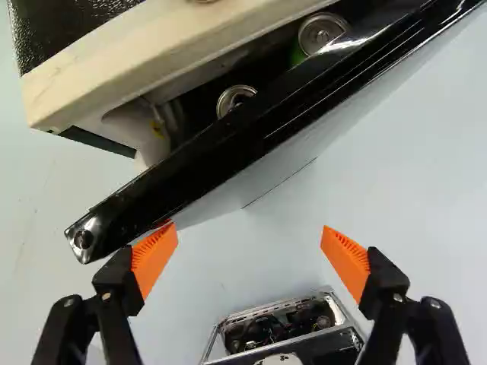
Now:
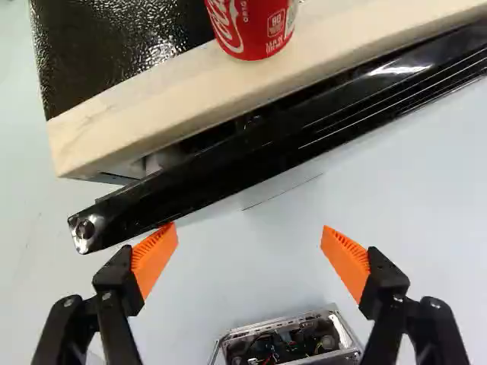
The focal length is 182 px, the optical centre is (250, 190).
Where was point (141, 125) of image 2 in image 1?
[105, 71]
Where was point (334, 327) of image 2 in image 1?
[329, 307]
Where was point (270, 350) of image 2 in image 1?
[267, 332]
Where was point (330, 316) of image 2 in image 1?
[325, 297]
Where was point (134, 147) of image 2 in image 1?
[100, 95]
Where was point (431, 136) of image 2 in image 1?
[421, 117]
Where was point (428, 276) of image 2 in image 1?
[422, 255]
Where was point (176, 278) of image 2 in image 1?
[172, 268]
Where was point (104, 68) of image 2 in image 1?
[72, 24]
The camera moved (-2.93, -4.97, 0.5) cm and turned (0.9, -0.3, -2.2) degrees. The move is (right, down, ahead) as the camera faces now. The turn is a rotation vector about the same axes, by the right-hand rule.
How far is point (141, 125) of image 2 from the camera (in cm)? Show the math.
In image 1: (105, 71)
Lens distortion: small
Corrected for the turn = (105, 71) rotated by (-0.9, 0.3, 2.2) degrees = (113, 70)
Parallax in y = 70 - 125 = -55 px
Pixels from centre = 70 - 190 = -120 px
Depth = (focal length * move down - pixels from centre * move ahead) / parallax = (182 * (-4.97) - (-120) * 0.5) / (-55) = (-904.54 - (-60)) / (-55) = -844.54 / (-55) = 15.4 cm
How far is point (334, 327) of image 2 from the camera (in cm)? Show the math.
In image 1: (329, 307)
Lens distortion: small
Corrected for the turn = (329, 307) rotated by (-0.9, 0.3, 2.2) degrees = (326, 314)
Parallax in y = 314 - 327 = -13 px
Pixels from centre = 314 - 190 = 124 px
Depth = (focal length * move down - pixels from centre * move ahead) / parallax = (182 * (-4.97) - 124 * 0.5) / (-13) = (-904.54 - 62) / (-13) = -966.54 / (-13) = 74.3 cm
